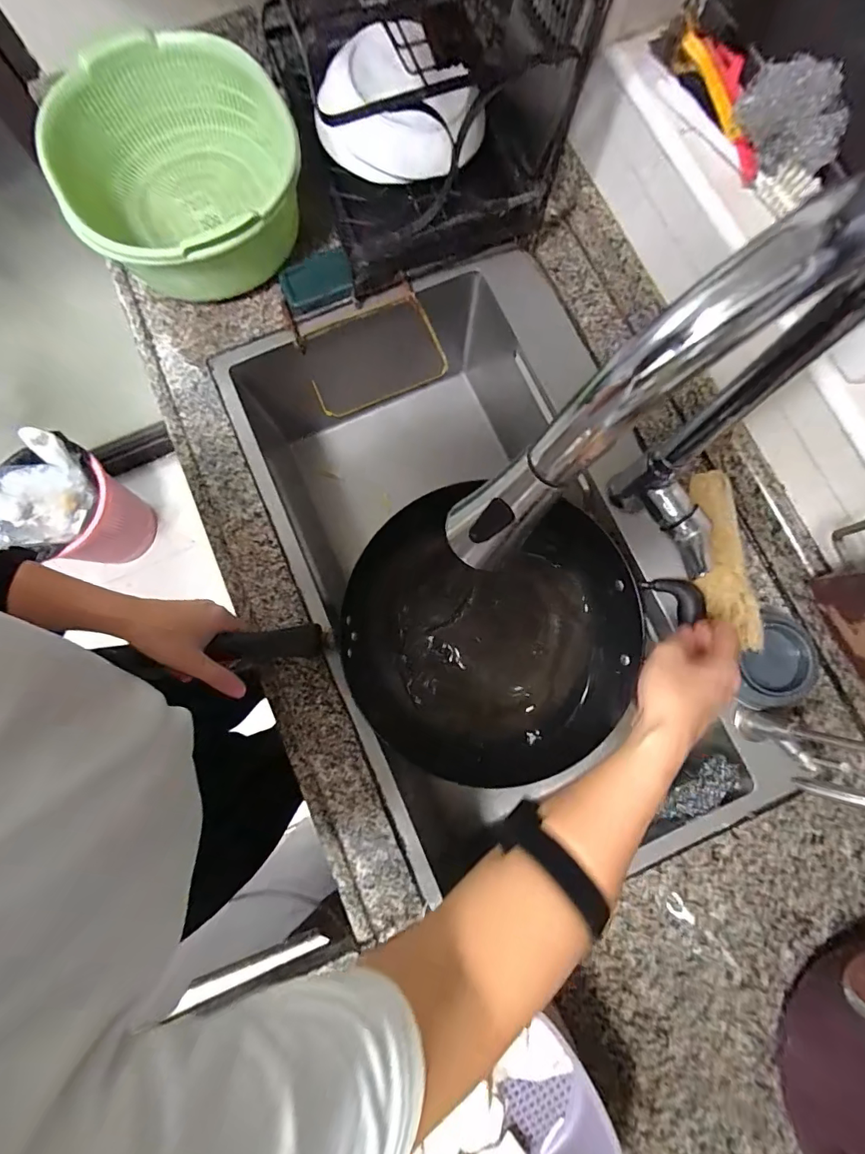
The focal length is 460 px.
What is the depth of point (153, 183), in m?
0.512
